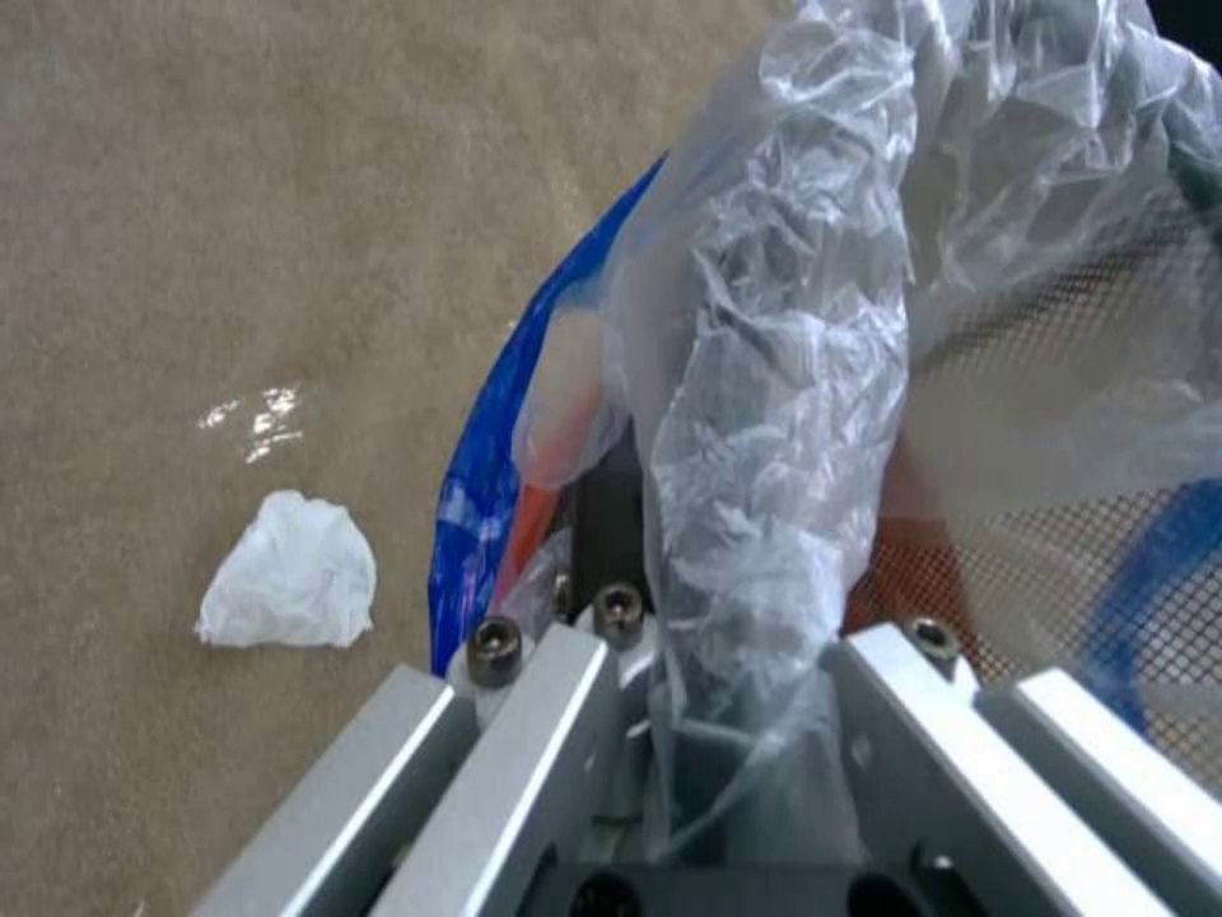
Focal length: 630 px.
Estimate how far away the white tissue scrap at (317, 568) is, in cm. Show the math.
True size ≈ 10.3 cm
Opposite edges: (219, 568), (374, 568)
Size in pixels = 374 - 219 = 155 px
Depth = focal length · true size / size in pixels = 630 · 10.3 / 155 = 41.9 cm
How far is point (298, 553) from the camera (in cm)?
43.9
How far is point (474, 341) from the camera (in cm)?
59.4
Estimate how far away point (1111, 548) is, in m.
0.198
